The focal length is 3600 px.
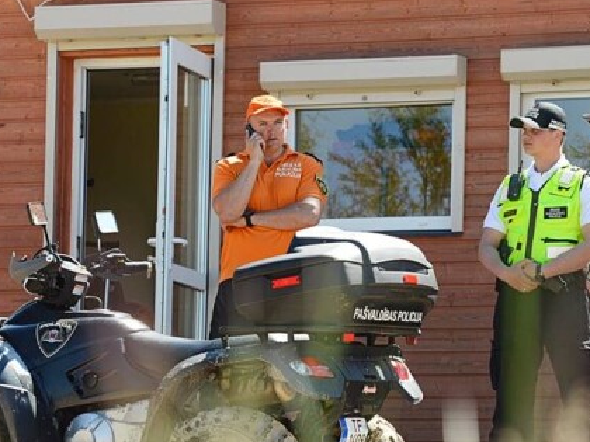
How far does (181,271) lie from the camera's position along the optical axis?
21.2 meters

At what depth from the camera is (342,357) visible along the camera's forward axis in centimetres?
1493

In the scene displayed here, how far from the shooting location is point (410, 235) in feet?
70.9

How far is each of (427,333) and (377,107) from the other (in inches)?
63.4

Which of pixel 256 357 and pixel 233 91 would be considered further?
pixel 233 91

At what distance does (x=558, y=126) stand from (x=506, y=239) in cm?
63

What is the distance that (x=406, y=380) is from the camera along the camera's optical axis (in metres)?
15.4

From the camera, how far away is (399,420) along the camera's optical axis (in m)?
21.4

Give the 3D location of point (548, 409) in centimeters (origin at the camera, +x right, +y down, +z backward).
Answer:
(146, 109, -2076)

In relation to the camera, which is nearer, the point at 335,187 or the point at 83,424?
the point at 83,424

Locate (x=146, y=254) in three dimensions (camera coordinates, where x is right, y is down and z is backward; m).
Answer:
(-1.25, 0.28, -30.32)

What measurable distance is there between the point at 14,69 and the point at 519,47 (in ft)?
11.8

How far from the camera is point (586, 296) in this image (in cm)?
1739

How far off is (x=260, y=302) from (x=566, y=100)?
6.67 m

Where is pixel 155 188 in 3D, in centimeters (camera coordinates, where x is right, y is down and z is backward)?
(-121, -28, -3111)

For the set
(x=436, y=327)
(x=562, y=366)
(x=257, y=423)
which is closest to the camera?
(x=257, y=423)

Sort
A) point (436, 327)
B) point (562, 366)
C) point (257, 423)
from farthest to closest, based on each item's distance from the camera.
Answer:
point (436, 327) → point (562, 366) → point (257, 423)

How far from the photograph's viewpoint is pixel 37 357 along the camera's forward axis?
16306 millimetres

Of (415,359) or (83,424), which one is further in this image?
(415,359)

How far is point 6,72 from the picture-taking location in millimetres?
23161

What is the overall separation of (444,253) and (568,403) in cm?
428

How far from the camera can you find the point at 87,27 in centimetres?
2254

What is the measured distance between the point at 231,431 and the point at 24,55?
8709 millimetres
